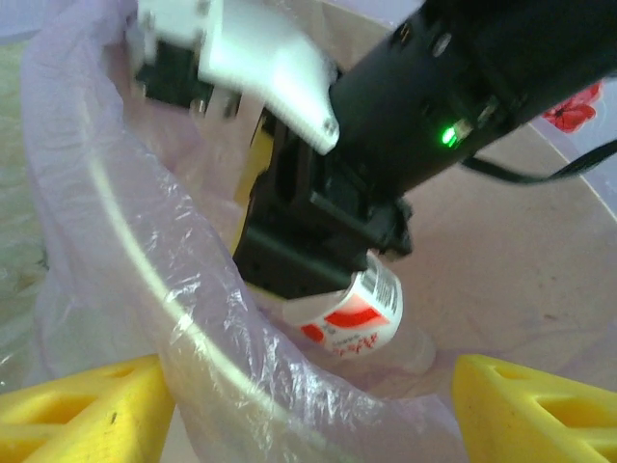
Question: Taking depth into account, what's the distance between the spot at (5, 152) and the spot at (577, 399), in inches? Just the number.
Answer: 21

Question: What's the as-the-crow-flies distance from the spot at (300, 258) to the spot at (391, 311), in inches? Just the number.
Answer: 4

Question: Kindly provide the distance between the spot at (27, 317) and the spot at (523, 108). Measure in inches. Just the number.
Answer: 15

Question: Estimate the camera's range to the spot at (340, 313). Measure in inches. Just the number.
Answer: 9

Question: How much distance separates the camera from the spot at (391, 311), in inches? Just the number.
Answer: 9

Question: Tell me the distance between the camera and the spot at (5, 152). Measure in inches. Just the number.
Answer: 16

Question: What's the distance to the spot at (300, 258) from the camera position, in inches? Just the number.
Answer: 6

